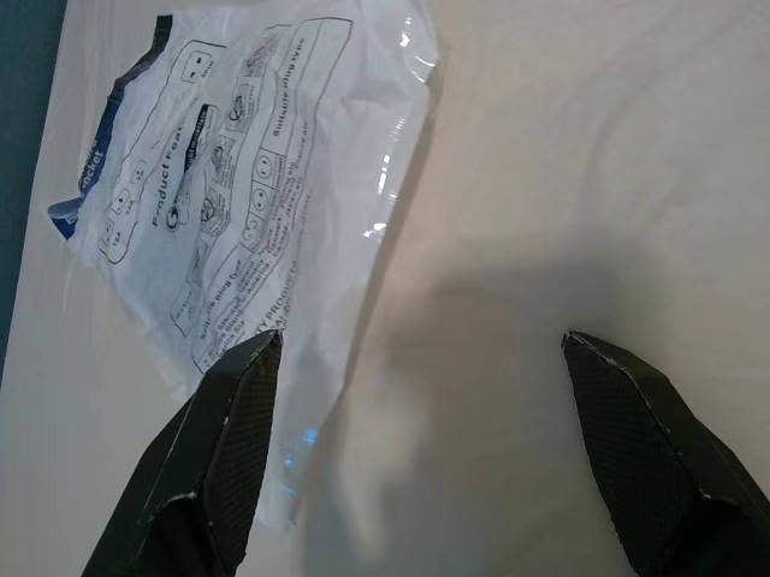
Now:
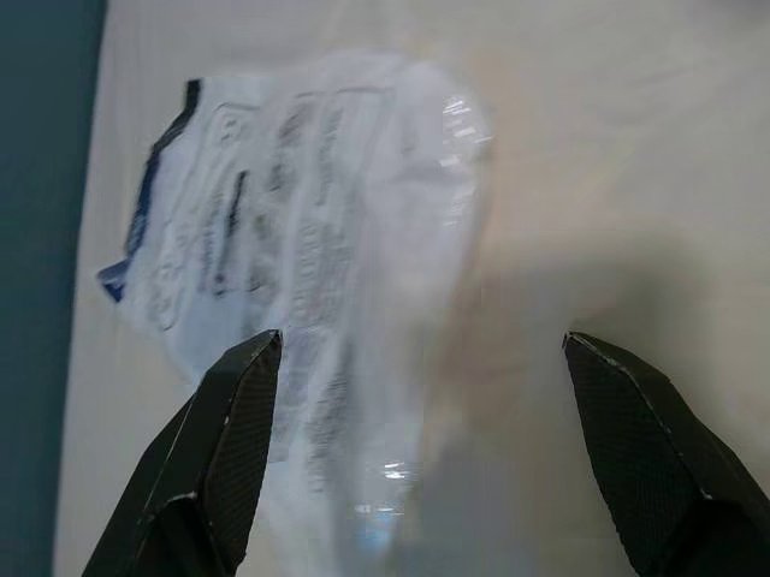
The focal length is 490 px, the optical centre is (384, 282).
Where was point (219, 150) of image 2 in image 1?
[184, 86]
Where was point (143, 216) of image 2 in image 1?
[101, 152]
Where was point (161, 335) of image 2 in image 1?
[111, 270]
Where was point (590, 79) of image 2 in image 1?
out of view
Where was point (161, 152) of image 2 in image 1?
[126, 86]
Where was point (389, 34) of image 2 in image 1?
out of view
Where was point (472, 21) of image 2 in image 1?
out of view
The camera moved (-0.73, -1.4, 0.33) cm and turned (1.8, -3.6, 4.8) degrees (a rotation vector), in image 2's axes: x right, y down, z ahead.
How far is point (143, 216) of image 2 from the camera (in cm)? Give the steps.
Match in image 1: (101, 152)
Lens distortion: small
With the camera's turn undone = (101, 152) rotated by (-1.8, 3.6, -4.8) degrees = (134, 194)
Shift in y = 194 − 216 = -22 px
Pixels from centre = 194 − 282 = -88 px
Depth = (focal length × move down − pixels from centre × move ahead) ÷ shift = (490 × (-1.4) − (-88) × 0.33) ÷ (-22) = (-686 − (-29.04)) ÷ (-22) = -656.96 ÷ (-22) = 29.9 cm
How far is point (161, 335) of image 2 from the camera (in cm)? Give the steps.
Match in image 1: (111, 270)
Lens distortion: small
With the camera's turn undone = (111, 270) rotated by (-1.8, 3.6, -4.8) degrees = (150, 306)
Shift in y = 306 − 335 = -29 px
Pixels from centre = 306 − 282 = 24 px
Depth = (focal length × move down − pixels from centre × move ahead) ÷ shift = (490 × (-1.4) − 24 × 0.33) ÷ (-29) = (-686 − 7.92) ÷ (-29) = -693.92 ÷ (-29) = 23.9 cm
